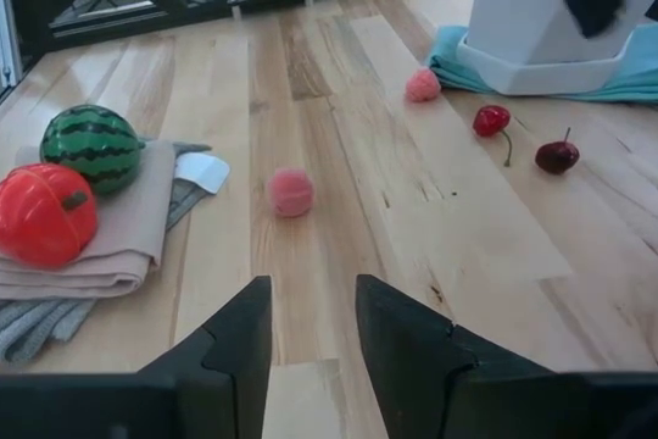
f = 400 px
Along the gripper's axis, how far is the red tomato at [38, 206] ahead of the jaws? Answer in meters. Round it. 0.10 m.
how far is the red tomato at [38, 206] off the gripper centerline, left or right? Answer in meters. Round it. Left 0.14 m.
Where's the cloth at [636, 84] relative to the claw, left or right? Right.
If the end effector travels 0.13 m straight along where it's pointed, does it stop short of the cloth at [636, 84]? Yes.
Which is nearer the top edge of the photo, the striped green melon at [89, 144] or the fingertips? The striped green melon at [89, 144].
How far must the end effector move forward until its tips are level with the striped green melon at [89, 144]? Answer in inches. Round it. 6 in.
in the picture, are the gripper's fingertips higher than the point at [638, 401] Yes.
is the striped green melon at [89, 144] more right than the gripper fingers No.
